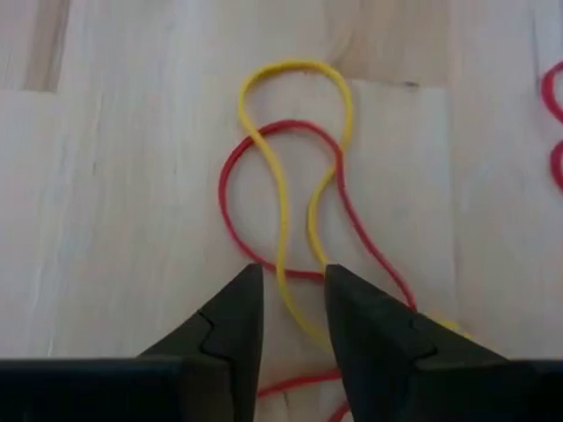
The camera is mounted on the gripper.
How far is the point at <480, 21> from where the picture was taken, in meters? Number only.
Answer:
0.14
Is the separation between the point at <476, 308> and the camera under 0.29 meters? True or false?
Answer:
true
